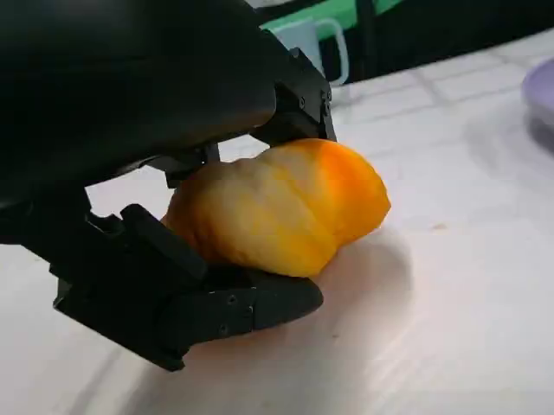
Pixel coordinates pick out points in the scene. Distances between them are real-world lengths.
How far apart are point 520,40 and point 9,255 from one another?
62.1cm

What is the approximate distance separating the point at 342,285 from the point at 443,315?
43mm

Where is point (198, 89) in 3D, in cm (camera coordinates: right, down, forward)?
(-1.7, -2.5, 7.2)

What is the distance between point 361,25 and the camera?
46.8 centimetres

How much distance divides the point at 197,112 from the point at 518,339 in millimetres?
117

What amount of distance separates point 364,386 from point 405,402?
0.013 meters

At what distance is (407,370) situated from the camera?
0.109 m

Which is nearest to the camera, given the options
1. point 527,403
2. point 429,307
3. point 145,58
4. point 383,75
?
point 145,58

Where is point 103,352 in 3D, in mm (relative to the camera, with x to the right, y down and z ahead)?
(-83, 67, 158)

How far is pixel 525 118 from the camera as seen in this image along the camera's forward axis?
0.774ft

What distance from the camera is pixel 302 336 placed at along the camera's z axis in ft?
0.435

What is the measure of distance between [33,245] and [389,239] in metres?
0.144

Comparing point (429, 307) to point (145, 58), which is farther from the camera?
point (429, 307)

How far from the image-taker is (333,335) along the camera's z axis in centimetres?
12.9

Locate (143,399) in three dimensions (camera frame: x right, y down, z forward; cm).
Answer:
(-5.3, 7.3, 12.9)

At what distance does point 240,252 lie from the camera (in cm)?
10.3

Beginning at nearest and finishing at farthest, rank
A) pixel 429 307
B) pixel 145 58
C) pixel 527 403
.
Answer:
1. pixel 145 58
2. pixel 527 403
3. pixel 429 307

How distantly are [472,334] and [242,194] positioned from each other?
8.9cm

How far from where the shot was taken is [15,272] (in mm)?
266

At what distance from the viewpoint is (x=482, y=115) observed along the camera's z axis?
26.3 centimetres

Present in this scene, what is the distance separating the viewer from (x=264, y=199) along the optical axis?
105 millimetres

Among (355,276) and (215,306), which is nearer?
(215,306)

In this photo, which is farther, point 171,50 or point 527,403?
point 527,403
